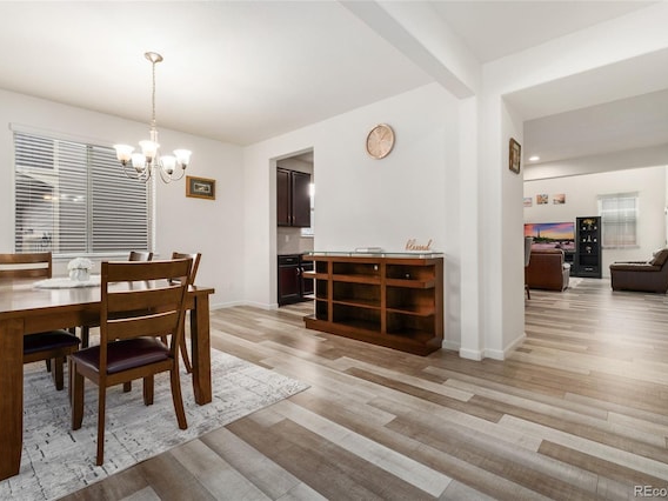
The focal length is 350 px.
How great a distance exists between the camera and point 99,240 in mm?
4507

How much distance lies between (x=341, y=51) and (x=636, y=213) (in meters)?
10.9

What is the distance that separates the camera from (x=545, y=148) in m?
6.18

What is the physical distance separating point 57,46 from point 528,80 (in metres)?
3.98

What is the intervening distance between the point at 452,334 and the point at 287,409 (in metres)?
1.96

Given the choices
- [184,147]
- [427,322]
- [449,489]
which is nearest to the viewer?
[449,489]

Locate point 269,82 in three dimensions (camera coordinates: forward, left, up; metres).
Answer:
(3.61, 0.67, 1.75)

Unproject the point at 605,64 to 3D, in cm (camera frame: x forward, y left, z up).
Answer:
(254, -199, 137)

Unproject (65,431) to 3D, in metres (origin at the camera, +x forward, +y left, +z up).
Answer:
(1.96, 1.52, -1.02)

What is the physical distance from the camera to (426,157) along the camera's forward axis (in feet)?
12.0

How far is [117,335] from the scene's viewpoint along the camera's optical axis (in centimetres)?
173

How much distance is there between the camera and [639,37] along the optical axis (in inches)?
95.3

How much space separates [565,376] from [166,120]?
5.30m

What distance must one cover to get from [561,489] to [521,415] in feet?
2.09

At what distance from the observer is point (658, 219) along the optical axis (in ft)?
31.0

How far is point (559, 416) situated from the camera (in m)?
2.06

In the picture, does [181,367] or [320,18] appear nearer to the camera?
[320,18]

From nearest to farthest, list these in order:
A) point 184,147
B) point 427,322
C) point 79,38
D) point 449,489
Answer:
point 449,489 → point 79,38 → point 427,322 → point 184,147

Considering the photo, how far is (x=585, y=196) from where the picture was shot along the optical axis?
34.9ft

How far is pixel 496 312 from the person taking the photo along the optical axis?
3.13m

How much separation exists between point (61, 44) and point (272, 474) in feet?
11.8

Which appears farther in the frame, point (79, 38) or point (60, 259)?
point (60, 259)

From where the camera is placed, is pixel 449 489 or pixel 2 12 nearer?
pixel 449 489
